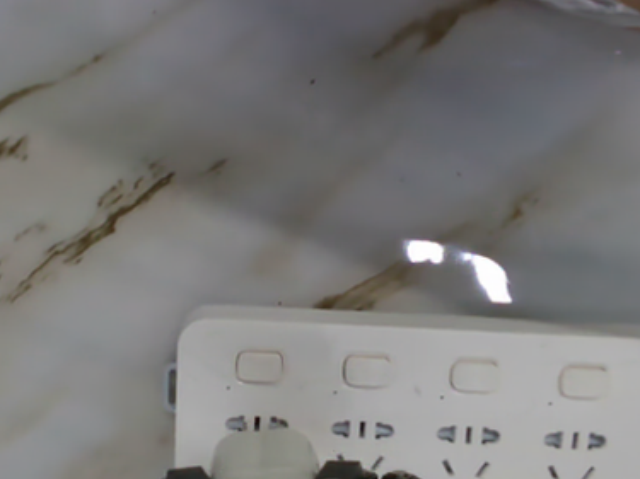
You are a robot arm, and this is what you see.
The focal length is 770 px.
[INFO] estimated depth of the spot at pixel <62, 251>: 31.7 centimeters
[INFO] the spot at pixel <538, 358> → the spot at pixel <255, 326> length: 11.1 centimeters
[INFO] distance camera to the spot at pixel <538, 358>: 30.5 centimeters
